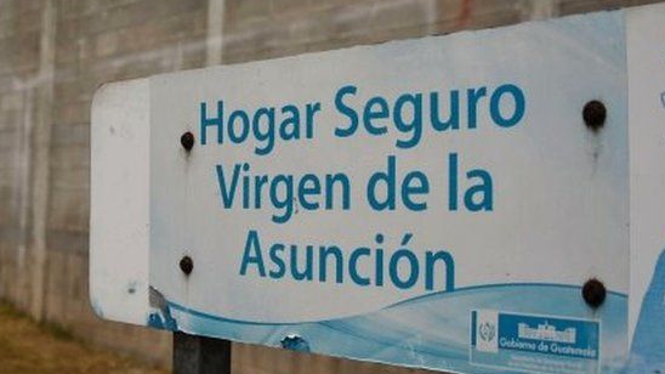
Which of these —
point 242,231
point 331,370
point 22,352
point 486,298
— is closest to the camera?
point 486,298

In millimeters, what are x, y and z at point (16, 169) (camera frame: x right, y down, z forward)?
(-2880, -161, 8098)

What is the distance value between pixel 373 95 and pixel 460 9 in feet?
10.4

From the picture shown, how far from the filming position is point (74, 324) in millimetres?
7229

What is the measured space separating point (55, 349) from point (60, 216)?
3.72 feet

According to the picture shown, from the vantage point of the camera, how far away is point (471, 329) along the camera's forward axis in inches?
56.2

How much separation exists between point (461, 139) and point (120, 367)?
5433 mm

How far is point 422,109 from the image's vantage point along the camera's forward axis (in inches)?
59.4

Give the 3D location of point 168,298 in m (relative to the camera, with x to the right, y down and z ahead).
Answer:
(-0.33, 0.22, 1.82)

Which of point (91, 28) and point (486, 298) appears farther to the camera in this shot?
point (91, 28)

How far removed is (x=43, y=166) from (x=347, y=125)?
258 inches

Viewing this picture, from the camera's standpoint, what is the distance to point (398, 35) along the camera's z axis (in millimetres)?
4871

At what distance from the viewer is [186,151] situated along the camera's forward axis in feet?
5.97

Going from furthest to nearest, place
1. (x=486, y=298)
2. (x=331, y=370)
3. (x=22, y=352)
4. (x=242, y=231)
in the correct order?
1. (x=22, y=352)
2. (x=331, y=370)
3. (x=242, y=231)
4. (x=486, y=298)

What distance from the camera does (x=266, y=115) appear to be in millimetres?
1708

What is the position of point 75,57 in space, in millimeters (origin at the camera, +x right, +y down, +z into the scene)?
(-2114, -1067, 7364)

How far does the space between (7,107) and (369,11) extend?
4.61 metres

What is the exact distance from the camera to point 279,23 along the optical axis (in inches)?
216

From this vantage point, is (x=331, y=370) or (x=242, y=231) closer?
(x=242, y=231)

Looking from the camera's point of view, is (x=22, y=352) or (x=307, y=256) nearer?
(x=307, y=256)

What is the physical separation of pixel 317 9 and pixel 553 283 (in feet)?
13.5

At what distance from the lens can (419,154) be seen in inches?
59.0

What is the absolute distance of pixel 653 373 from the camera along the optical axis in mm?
1267
